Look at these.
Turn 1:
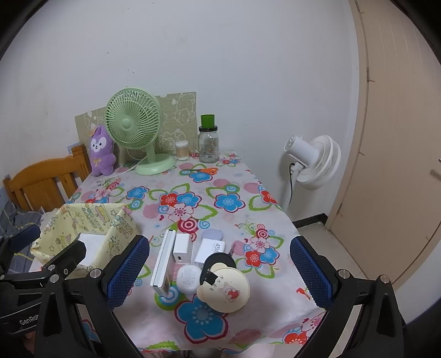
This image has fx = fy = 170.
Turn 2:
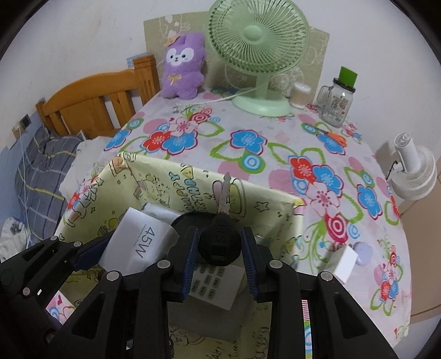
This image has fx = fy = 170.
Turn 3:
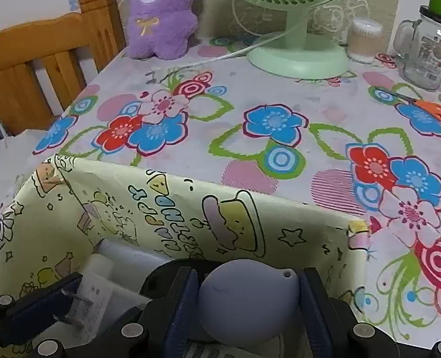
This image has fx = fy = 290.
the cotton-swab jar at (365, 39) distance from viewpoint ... 417 millimetres.
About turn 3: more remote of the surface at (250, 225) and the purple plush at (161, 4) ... The purple plush at (161, 4).
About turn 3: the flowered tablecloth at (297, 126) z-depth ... 322 millimetres.
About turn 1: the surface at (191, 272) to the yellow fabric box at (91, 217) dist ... 249 millimetres.
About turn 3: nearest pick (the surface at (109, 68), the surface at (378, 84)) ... The surface at (378, 84).
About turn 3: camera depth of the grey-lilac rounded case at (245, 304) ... 109 millimetres.
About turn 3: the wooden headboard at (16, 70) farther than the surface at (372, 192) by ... 351 millimetres.
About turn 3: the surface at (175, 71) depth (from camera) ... 441 millimetres.
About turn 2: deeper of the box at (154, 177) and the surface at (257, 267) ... The box at (154, 177).
